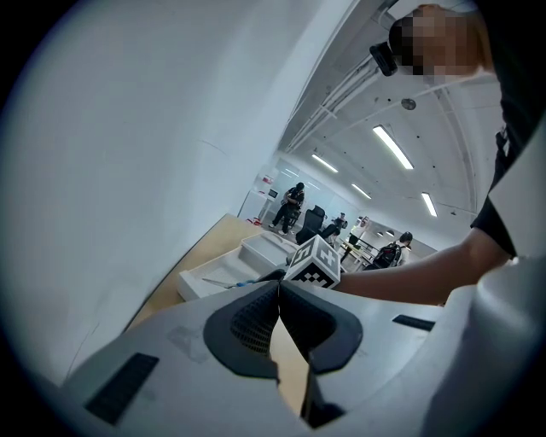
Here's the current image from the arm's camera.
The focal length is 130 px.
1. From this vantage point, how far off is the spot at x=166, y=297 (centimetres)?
The spot at x=166, y=297 sits about 19.6 cm away.
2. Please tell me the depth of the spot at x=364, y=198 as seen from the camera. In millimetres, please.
It's roughly 4780 mm from the lens.
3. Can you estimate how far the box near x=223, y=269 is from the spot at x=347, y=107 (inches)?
Around 150.5 in, point to point.
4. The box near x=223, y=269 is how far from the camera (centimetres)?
Looks like 34.1 cm.
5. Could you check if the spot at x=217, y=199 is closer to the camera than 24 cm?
No.
